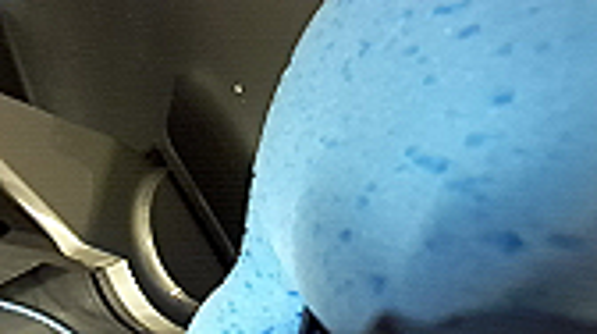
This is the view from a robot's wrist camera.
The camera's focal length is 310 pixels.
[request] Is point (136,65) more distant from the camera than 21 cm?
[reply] yes
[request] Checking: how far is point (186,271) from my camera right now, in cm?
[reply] 19 cm
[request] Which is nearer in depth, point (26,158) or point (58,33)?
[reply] point (26,158)
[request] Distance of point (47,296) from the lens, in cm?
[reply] 19 cm
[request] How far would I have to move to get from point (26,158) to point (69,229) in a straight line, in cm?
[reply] 4 cm
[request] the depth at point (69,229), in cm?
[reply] 15 cm
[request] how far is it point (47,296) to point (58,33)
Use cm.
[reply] 26 cm
